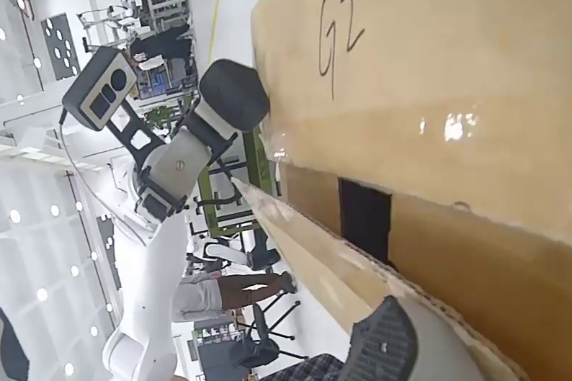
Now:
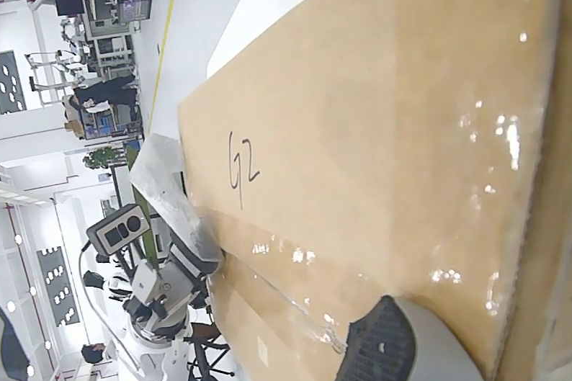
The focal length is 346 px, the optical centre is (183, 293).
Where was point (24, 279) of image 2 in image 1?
[86, 245]
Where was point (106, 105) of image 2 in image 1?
[160, 60]
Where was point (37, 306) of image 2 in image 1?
[98, 270]
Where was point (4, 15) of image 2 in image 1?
out of view
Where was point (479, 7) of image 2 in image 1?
out of view
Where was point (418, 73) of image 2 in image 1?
out of view
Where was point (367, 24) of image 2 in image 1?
out of view
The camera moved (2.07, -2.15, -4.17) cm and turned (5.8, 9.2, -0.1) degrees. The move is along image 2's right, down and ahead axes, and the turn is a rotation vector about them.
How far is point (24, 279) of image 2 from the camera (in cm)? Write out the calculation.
Same point in image 1: (86, 245)
Lens distortion: small
Corrected for the turn = (86, 245) rotated by (-5.8, -9.2, 0.1) degrees = (24, 278)
Parallax in y = 278 - 279 = -1 px, too small to triangulate
Estimated depth: about 672.3 cm
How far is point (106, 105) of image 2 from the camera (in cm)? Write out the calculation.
Same point in image 1: (160, 60)
Lens distortion: too large to triangulate
Estimated depth: about 484.6 cm
